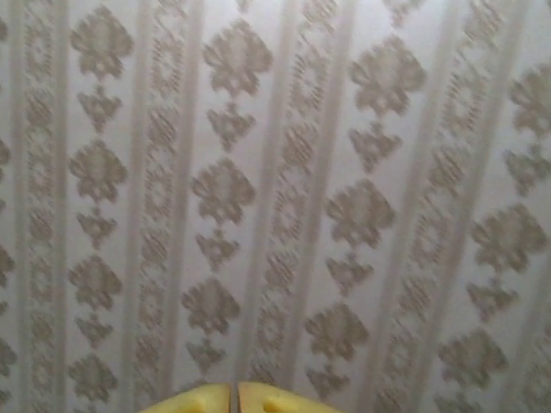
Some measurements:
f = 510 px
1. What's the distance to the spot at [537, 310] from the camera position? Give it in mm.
524 mm from the camera.
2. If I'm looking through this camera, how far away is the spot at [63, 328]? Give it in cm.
Looks like 60.7 cm.
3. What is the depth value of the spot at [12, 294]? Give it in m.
The camera is 0.604 m from the spot at [12, 294].
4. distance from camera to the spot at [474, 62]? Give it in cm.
Roughly 46.9 cm from the viewpoint.
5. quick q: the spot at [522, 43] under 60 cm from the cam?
yes
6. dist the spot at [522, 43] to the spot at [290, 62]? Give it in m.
I'd say 0.200 m.
